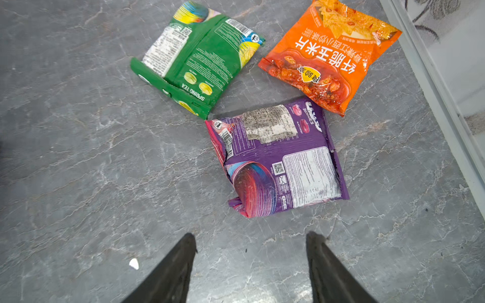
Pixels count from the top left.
Judging by the photo, is the purple packet at 273,144 left of the gripper fingertips or right of them?
[A] left [B] right

B

Can you tell me whether moving the gripper 11 inches forward would bring its fingertips beyond the green packet at 204,46?
[A] Yes [B] No

A

Is the gripper located left or right of the green packet at 204,46 in the camera view?
[A] left [B] right

B

